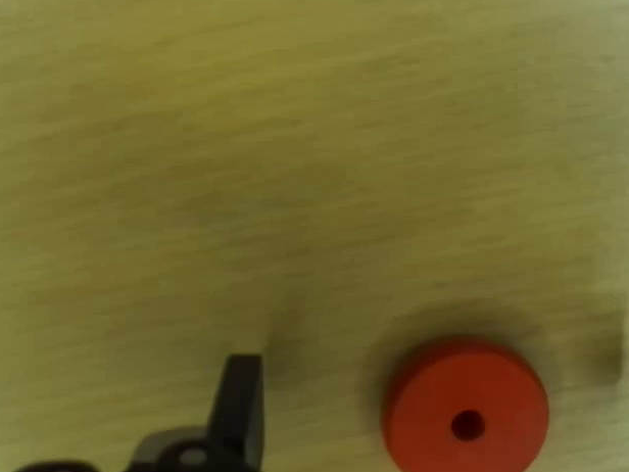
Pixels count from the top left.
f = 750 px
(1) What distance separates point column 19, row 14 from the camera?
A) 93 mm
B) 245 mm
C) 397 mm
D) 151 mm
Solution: D) 151 mm
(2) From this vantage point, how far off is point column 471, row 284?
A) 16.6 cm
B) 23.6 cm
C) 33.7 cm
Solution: A) 16.6 cm
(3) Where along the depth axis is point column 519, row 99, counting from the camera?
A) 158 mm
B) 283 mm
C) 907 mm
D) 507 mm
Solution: A) 158 mm
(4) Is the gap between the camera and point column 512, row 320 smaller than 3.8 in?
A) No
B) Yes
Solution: A) No
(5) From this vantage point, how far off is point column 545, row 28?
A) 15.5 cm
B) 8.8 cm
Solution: A) 15.5 cm
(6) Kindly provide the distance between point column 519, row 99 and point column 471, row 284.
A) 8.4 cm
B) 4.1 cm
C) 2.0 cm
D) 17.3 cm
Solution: B) 4.1 cm
